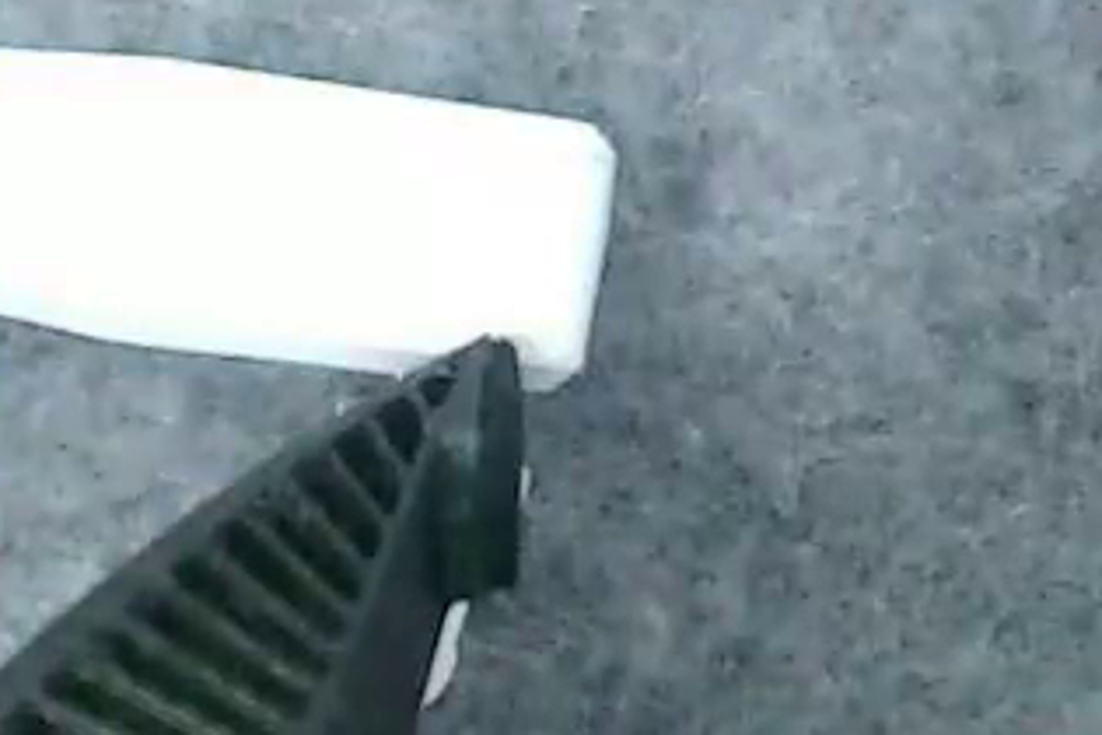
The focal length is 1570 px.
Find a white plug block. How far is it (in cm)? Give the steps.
Pixel: (260, 208)
Opposite edges: (209, 351), (241, 72)
Size in the image = sqrt((241 - 209)^2 + (351 - 72)^2) = 281 px
True size: about 2.3 cm
Depth = focal length * true size / size in the image = 1570 * 2.3 / 281 = 12.9 cm
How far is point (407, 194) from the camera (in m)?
0.133
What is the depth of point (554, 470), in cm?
14.4
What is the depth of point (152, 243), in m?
0.129
